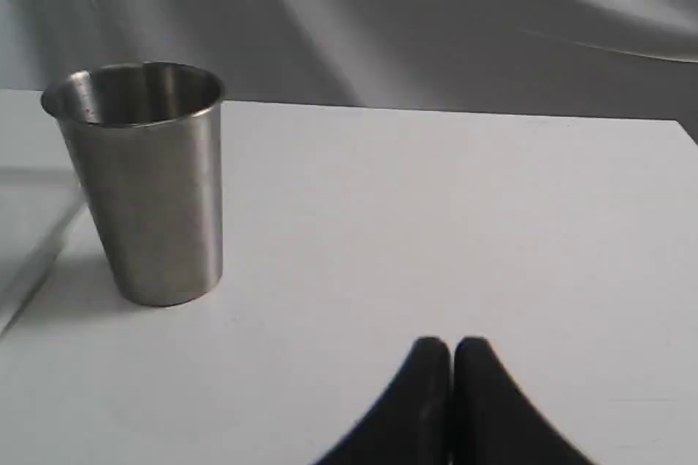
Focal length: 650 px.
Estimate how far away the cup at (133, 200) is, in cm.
36.6
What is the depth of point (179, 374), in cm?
34.1
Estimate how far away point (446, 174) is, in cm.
56.2
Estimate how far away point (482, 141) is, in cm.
62.8
